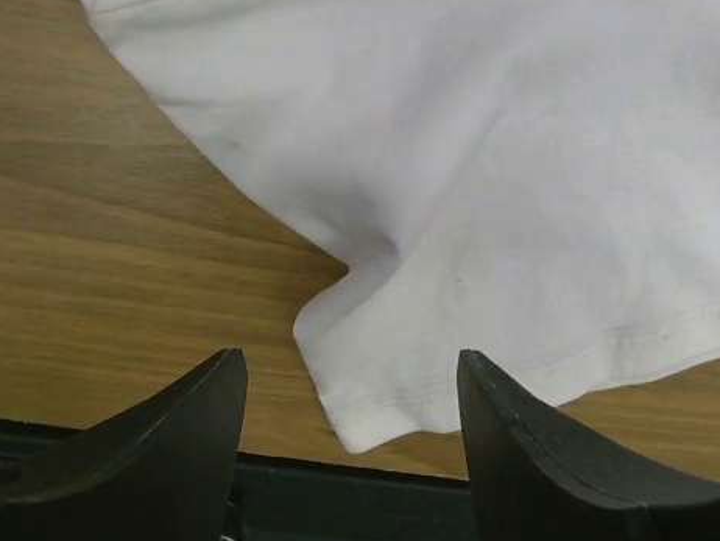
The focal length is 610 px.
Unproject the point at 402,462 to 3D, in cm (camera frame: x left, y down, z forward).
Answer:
(-1.8, 7.8, 24.6)

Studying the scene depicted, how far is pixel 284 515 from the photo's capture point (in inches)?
10.25

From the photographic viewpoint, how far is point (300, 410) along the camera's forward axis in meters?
0.231

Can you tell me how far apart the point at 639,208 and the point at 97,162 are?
167mm

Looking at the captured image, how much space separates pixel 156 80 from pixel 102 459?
0.379 ft

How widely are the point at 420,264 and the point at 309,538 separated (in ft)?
0.475

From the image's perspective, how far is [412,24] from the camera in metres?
0.164

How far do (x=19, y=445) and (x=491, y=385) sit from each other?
7.94 inches

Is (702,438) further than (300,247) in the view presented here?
Yes

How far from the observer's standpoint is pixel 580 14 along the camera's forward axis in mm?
163

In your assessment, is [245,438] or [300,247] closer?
[300,247]

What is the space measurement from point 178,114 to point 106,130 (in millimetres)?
23

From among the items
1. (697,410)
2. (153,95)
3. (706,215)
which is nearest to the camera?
(153,95)

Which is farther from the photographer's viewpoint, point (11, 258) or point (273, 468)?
point (273, 468)

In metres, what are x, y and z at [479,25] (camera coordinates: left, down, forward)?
(-0.032, -0.065, 0.164)

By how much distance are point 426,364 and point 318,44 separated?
113mm

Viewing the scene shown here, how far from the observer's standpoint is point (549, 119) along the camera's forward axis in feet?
0.578

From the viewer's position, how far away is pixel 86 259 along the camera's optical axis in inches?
7.83

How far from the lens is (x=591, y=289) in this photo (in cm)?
20.4

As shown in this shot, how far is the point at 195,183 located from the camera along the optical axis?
18.7 cm

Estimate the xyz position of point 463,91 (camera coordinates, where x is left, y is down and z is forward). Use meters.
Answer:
(-0.029, -0.050, 0.172)

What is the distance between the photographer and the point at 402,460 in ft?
0.805

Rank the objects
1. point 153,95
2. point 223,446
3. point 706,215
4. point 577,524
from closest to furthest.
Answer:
1. point 577,524
2. point 223,446
3. point 153,95
4. point 706,215
